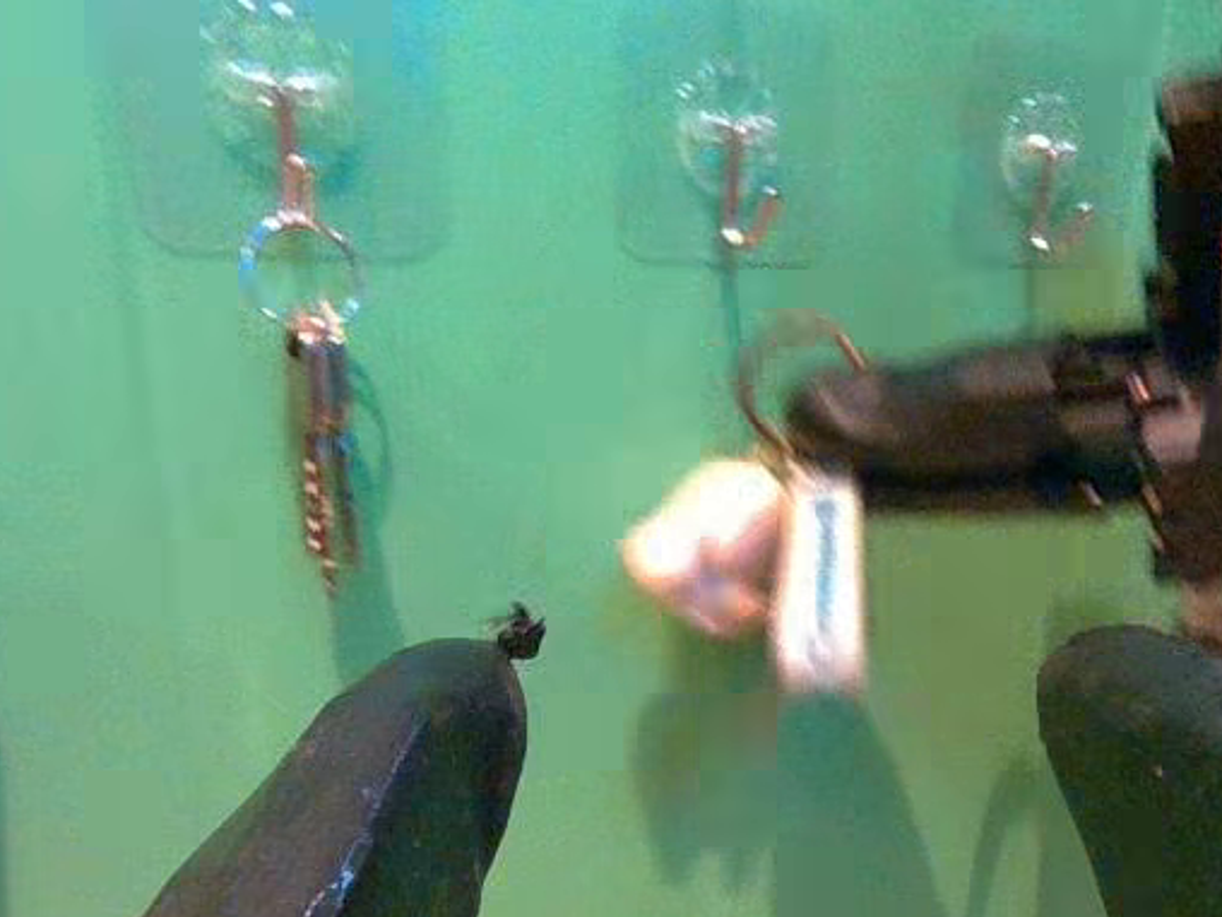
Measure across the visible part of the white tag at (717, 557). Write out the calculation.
Physical size ≈ 3.7 cm
Edge pixels: (667, 608), (783, 492)
Apparent size = sqrt((783 - 667)^2 + (608 - 492)^2) = 164 px
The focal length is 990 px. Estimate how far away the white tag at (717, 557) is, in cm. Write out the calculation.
Distance = focal length * physical size / apparent size = 990 * 3.7 / 164 = 22.3 cm
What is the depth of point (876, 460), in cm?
20.6
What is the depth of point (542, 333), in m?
0.21
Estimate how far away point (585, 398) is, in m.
0.22
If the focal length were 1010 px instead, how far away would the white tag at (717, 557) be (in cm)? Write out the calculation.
Distance = focal length * physical size / apparent size = 1010 * 3.7 / 164 = 22.8 cm
